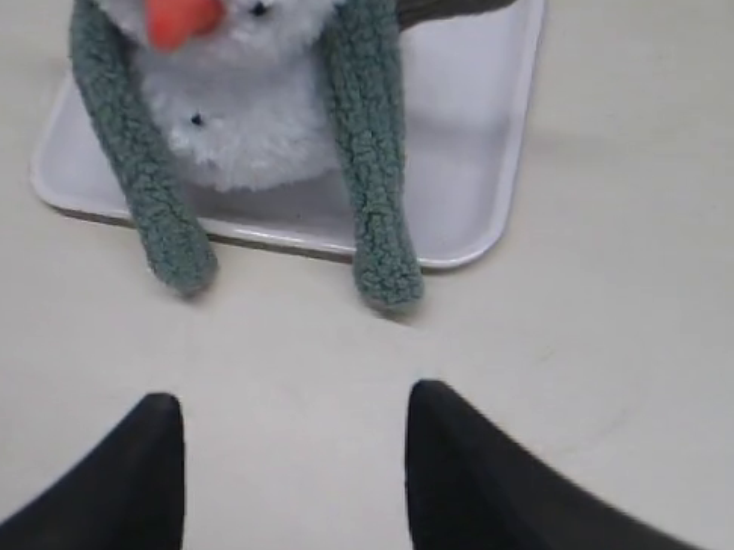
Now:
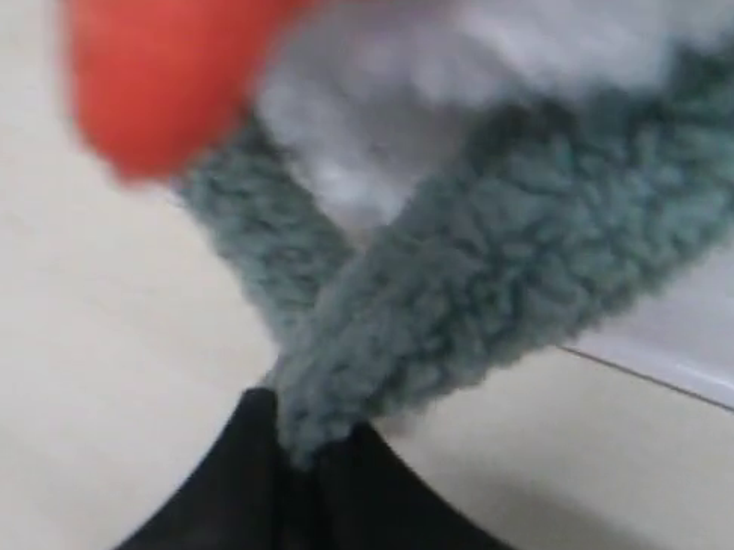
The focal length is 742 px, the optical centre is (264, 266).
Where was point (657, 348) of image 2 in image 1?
[309, 239]
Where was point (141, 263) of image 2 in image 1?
[45, 248]
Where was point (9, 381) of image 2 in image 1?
out of view
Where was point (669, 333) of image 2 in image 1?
[313, 233]
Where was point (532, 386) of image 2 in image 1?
[262, 270]
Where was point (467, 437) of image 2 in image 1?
[235, 299]
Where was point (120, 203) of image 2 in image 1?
[29, 218]
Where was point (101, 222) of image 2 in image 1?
[17, 230]
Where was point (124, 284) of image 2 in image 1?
[34, 261]
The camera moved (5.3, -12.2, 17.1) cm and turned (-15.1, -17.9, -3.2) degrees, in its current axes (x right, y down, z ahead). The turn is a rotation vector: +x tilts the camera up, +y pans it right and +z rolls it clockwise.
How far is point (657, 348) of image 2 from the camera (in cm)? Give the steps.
Match in image 1: (309, 239)
Lens distortion: small
With the camera's turn undone = (309, 239) rotated by (15.1, 17.9, 3.2) degrees = (572, 35)
Parallax in y = 35 - 348 = -313 px
Pixels from centre = 35 - 266 = -231 px
Depth = (focal length * move down - pixels from centre * move ahead) / parallax = (742 * (-12.2) - (-231) * 17.1) / (-313) = (-9052.4 - (-3950.1)) / (-313) = -5102.3 / (-313) = 16.3 cm
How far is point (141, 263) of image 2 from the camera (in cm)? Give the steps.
Match in image 1: (45, 248)
Lens distortion: small
With the camera's turn undone = (45, 248) rotated by (15.1, 17.9, 3.2) degrees = (287, 44)
Parallax in y = 44 - 263 = -219 px
Pixels from centre = 44 - 266 = -222 px
Depth = (focal length * move down - pixels from centre * move ahead) / parallax = (742 * (-12.2) - (-222) * 17.1) / (-219) = (-9052.4 - (-3796.2)) / (-219) = -5256.2 / (-219) = 24.0 cm
